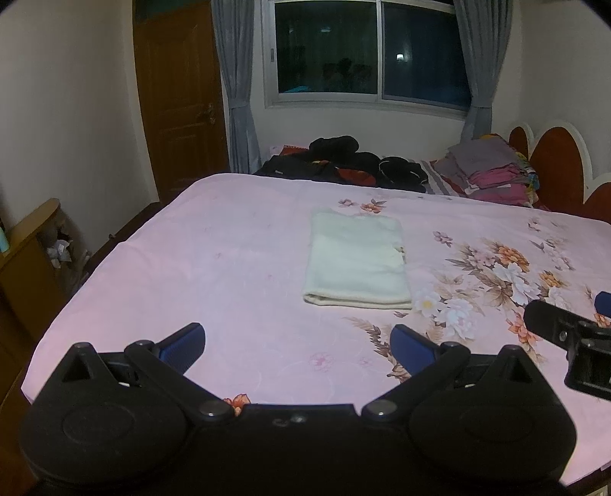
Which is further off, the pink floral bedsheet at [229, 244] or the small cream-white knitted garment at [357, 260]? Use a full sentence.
As for the pink floral bedsheet at [229, 244] and the small cream-white knitted garment at [357, 260], the farther away is the pink floral bedsheet.

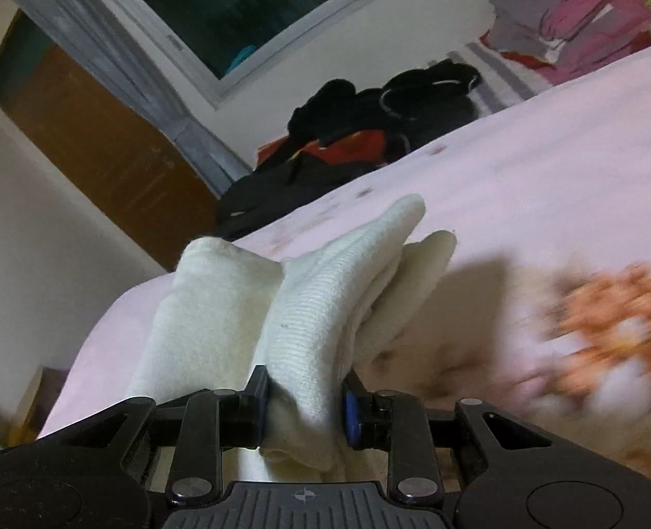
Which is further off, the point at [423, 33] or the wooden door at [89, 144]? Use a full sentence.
As for the point at [423, 33] and the wooden door at [89, 144], the farther away is the wooden door at [89, 144].

